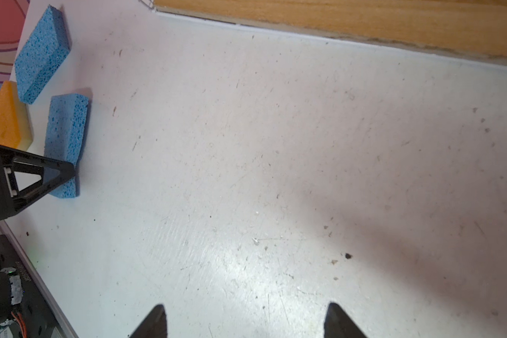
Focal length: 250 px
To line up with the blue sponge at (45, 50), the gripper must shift left.
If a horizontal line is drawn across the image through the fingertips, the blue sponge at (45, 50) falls above it.
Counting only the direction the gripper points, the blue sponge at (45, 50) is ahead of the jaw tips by 13.1 inches.
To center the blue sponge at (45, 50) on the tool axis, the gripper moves 10.6 inches left and 2.8 inches up.
